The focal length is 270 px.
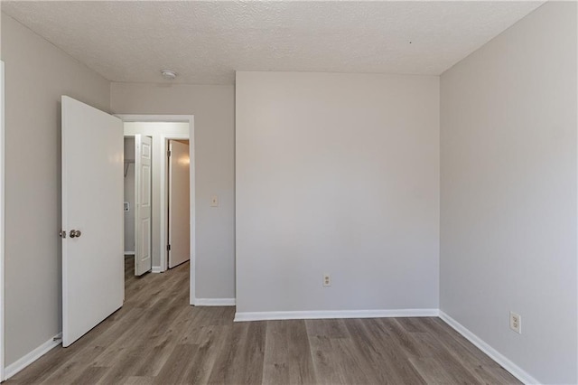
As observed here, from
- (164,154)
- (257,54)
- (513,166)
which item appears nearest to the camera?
(513,166)

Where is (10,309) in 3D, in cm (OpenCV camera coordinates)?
(-187, 78, 184)

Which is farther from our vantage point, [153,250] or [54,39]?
[153,250]

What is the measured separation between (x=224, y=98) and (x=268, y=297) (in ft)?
7.12

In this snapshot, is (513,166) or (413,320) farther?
(413,320)

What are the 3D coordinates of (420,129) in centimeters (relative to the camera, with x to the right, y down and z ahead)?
(130, -62, 273)

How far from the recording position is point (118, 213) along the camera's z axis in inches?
112

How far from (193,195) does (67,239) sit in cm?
117

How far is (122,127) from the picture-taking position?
2902mm

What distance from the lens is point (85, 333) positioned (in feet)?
7.77

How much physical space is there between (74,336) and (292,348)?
1.77 metres

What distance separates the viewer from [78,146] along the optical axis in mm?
2281

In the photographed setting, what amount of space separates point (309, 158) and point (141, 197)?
8.99 ft

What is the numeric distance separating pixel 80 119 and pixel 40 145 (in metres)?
0.36

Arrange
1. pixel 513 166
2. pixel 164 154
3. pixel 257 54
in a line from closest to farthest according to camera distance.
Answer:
pixel 513 166 < pixel 257 54 < pixel 164 154

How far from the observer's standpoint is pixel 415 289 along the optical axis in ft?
8.97

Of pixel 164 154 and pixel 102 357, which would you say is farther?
pixel 164 154

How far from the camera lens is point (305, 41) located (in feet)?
6.91

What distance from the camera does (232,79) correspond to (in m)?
2.89

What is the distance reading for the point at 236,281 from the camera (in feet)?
8.79

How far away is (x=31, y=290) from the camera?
2.00 meters

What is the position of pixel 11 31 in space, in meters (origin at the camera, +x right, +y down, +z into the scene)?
(-1.87, -1.09, 1.85)

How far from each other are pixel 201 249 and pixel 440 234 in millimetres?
2499
